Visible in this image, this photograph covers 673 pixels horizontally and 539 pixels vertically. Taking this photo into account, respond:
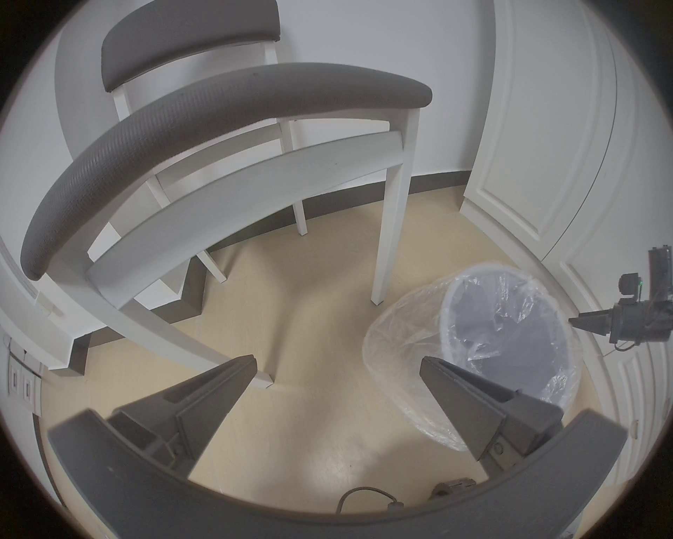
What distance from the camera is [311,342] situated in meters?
0.413

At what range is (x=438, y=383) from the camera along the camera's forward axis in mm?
71

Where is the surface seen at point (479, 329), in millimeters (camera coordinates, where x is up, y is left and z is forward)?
(-104, -251, 259)

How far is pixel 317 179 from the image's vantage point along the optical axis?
0.140 metres

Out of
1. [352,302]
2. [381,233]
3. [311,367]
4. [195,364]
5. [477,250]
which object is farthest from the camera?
[477,250]

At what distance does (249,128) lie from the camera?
0.406 metres

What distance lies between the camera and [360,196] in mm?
722

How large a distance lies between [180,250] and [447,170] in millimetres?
1063

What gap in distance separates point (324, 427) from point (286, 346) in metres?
0.200

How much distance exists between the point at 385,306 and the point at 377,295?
0.178 ft

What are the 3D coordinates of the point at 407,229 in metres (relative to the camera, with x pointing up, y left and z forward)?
(0.151, -0.266, 0.641)

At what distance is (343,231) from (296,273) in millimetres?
238

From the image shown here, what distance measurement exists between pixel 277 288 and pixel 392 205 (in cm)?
40.0

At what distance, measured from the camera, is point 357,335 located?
41.8 centimetres

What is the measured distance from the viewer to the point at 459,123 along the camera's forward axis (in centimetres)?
57.8

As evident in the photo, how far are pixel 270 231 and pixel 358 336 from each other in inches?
20.23

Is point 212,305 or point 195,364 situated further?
point 212,305

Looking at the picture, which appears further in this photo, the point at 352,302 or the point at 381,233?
the point at 352,302

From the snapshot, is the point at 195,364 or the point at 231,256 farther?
the point at 231,256

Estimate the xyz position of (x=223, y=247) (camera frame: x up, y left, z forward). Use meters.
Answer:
(0.090, 0.446, 0.650)

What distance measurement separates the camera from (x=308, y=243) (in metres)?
0.625

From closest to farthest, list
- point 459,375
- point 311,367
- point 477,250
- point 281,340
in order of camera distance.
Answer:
point 459,375, point 311,367, point 281,340, point 477,250

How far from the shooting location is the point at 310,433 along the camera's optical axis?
287mm
